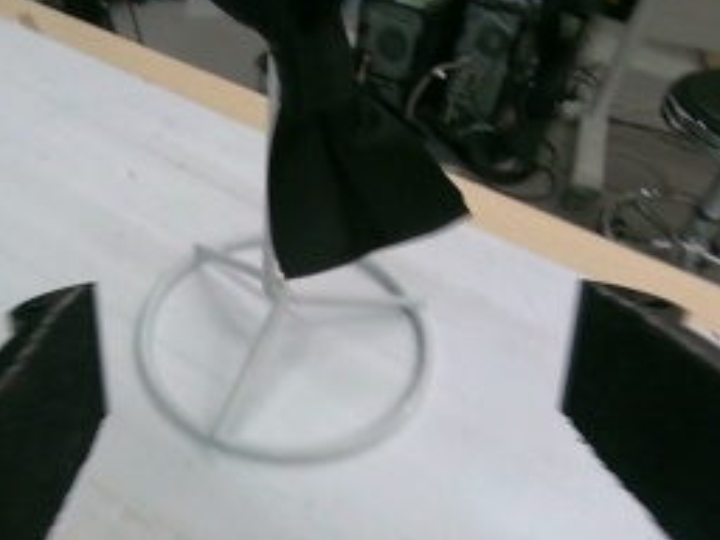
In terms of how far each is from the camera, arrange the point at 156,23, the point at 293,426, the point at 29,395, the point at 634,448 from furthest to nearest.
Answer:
the point at 156,23 → the point at 293,426 → the point at 634,448 → the point at 29,395

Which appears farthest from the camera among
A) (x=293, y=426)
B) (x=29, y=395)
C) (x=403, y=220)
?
(x=293, y=426)

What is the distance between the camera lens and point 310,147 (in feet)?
0.581

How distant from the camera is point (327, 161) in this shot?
7.03 inches

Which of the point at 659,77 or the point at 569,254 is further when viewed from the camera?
the point at 659,77

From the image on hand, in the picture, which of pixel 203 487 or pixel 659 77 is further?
pixel 659 77

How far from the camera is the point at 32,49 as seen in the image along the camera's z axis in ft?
1.529

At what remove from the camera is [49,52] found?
1.519ft

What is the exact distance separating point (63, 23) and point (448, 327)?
467 millimetres

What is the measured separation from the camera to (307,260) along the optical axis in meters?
0.192

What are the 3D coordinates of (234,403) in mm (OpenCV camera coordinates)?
(-51, 55, 244)

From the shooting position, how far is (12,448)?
0.213 ft

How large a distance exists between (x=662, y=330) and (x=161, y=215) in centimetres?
29.1

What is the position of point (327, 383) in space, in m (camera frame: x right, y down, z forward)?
(-0.015, 0.051, 0.271)

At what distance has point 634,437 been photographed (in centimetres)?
9.5

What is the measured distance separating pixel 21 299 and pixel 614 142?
1.790 metres

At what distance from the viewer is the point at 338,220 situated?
0.185m

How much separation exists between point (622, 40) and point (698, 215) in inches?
24.07

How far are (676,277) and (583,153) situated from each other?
1.344 meters

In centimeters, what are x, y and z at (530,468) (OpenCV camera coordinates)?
(6.8, 8.1, 25.9)

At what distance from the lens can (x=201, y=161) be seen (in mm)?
377

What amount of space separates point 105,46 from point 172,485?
416 mm

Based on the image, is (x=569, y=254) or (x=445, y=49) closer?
(x=569, y=254)
